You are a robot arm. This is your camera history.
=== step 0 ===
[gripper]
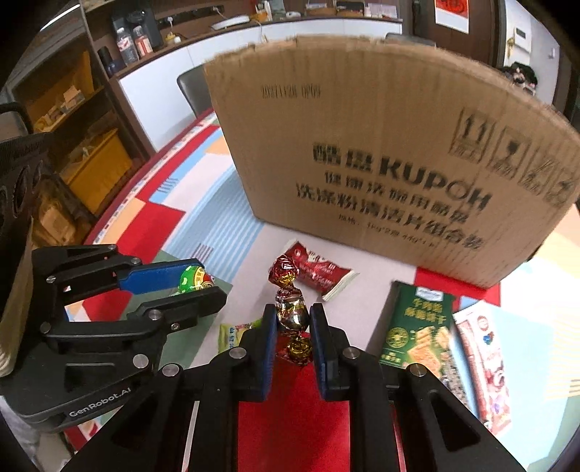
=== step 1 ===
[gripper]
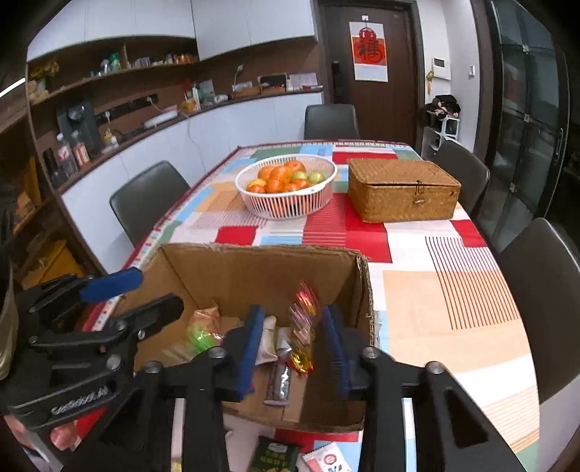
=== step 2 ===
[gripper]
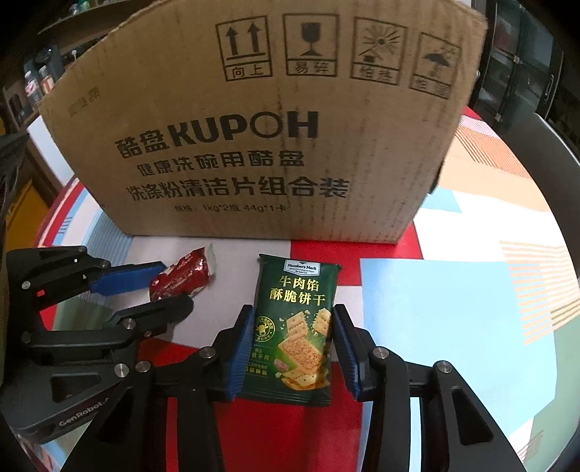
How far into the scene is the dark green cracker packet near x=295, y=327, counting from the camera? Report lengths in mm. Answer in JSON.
{"estimate_mm": 109}

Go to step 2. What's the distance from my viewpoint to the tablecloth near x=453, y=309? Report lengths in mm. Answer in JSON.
{"estimate_mm": 122}

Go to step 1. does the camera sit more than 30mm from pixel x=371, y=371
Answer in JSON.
{"estimate": true}

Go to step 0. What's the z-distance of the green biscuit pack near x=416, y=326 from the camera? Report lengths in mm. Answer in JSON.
{"estimate_mm": 122}

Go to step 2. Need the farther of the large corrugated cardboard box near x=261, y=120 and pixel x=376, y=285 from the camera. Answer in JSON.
{"estimate": "pixel x=376, y=285"}

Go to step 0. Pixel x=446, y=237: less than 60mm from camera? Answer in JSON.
{"estimate": false}

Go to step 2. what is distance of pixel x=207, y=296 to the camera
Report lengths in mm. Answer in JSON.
{"estimate_mm": 138}

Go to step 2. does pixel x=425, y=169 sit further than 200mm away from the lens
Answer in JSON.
{"estimate": false}

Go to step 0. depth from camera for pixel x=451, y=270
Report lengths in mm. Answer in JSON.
{"estimate_mm": 142}

